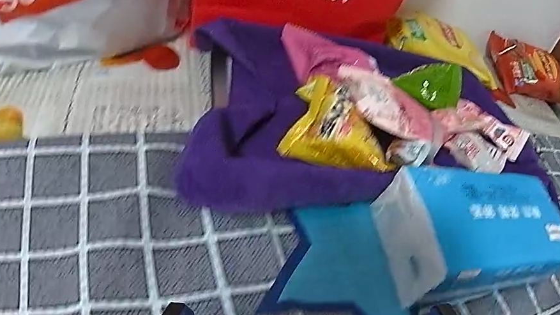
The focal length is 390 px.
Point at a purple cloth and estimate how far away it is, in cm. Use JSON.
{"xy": [230, 169], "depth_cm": 24.6}
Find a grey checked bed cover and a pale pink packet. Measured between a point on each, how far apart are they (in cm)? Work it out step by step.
Grey checked bed cover: pixel (7, 269), depth ≈ 18.9 cm
Pale pink packet: pixel (387, 108), depth ≈ 29.7 cm
Difference in the image plane ≈ 27.3 cm
Depth difference = 29.7 - 18.9 = 10.8 cm
Straight-line distance = √(difference in the image plane² + depth difference²) = √(27.3² + 10.8²) = 29.4 cm
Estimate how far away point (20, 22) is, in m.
0.248
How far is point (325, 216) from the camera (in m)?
0.288
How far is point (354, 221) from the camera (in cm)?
29.5
